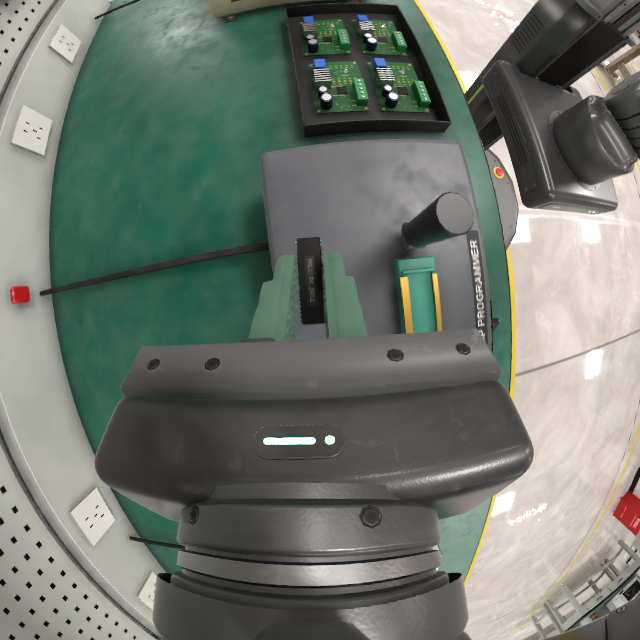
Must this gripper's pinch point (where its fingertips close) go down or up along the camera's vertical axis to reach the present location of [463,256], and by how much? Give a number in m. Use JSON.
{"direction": "up", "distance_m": 0.027}

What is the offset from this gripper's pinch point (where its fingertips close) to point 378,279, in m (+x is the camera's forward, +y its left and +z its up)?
(0.068, -0.055, 0.004)

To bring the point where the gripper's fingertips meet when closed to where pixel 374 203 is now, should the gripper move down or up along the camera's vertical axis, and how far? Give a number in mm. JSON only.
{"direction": "up", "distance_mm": 70}

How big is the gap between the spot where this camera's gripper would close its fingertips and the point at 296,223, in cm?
8.2

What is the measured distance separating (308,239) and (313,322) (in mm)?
50

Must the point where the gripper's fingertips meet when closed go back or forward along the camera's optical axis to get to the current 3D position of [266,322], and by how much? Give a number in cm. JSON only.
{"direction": "back", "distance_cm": 5.5}

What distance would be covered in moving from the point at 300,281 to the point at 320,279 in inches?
0.47

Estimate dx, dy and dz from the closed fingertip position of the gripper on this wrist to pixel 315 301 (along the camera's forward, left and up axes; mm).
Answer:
(3, -3, -19)

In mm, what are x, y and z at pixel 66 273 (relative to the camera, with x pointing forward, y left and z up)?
(320, 419, 77)

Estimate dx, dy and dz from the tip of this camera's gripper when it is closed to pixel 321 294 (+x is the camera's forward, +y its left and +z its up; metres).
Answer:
(0.003, -0.007, -0.015)

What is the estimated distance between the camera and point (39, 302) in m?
0.293

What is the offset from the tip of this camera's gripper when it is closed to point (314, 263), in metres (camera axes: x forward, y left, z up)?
(0.000, -0.003, 0.003)

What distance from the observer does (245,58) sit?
0.911ft

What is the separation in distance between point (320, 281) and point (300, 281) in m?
0.012

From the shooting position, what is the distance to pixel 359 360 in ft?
0.236

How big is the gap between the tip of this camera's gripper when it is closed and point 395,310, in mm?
102

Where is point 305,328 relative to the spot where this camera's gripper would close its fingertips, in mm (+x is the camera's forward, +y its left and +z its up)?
(73, 6, -37)

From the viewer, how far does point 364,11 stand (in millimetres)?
253

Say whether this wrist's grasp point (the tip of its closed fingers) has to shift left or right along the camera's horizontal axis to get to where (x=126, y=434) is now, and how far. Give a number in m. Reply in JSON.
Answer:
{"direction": "left", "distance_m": 0.042}

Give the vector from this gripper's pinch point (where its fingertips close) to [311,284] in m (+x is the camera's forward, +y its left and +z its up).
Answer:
(0.002, -0.001, -0.009)
